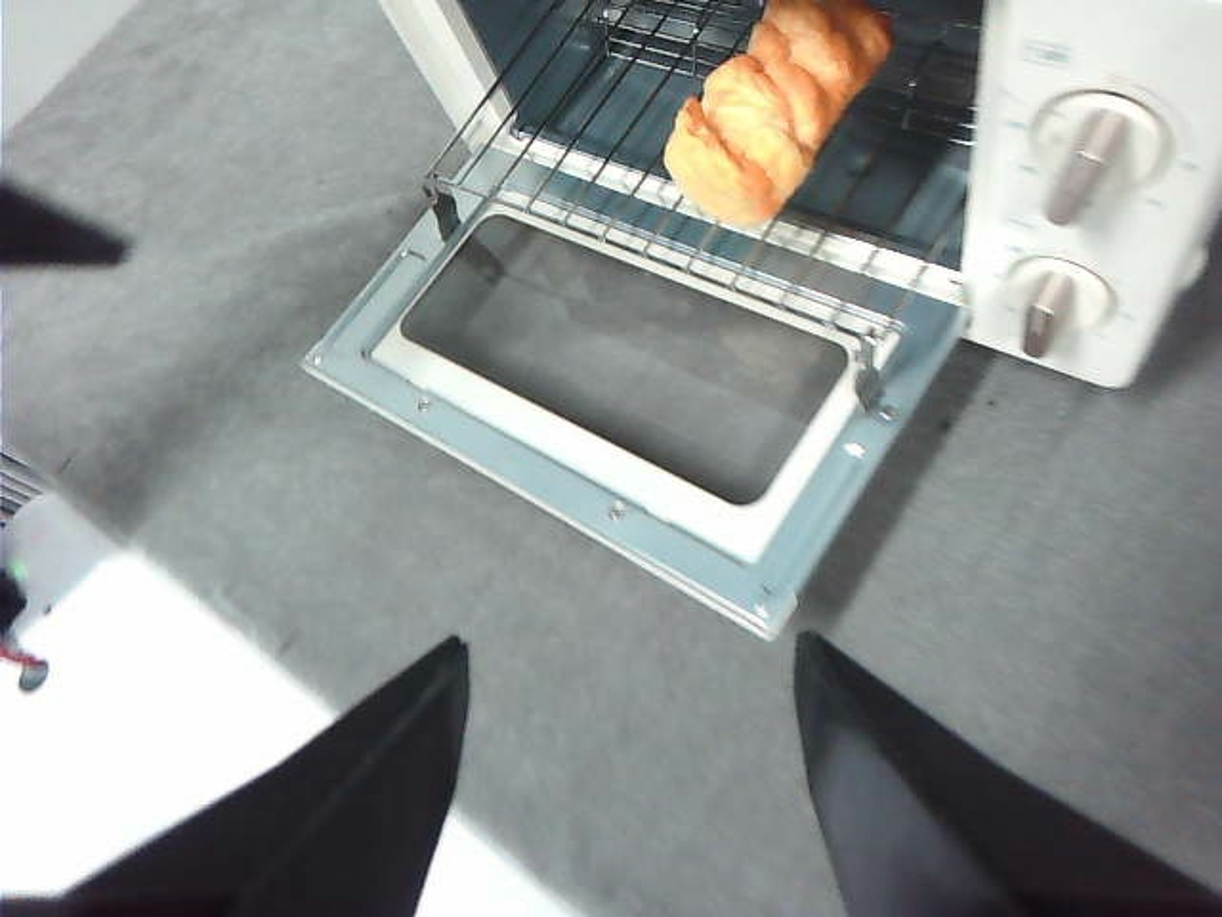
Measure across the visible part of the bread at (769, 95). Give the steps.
True span ≈ 4.9 cm
Endpoints: (722, 64), (826, 134)
Apparent span = sqrt((826 - 722)^2 + (134 - 64)^2) = 125 px
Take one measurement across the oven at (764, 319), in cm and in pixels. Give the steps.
True span ≈ 38.2 cm
Endpoints: (340, 319), (1163, 319)
Apparent span = 1163 - 340 = 823 px
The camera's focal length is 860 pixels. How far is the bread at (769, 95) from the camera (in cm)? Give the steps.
Depth = focal length * true span / apparent span = 860 * 4.9 / 125 = 33.7 cm
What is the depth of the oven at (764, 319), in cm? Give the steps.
Depth = focal length * true span / apparent span = 860 * 38.2 / 823 = 39.9 cm
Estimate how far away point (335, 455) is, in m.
0.481
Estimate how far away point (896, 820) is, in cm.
8.5
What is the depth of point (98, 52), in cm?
74.1
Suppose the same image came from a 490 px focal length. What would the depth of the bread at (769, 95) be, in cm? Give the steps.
Depth = focal length * true span / apparent span = 490 * 4.9 / 125 = 19.2 cm
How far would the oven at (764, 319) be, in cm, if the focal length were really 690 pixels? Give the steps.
Depth = focal length * true span / apparent span = 690 * 38.2 / 823 = 32.0 cm
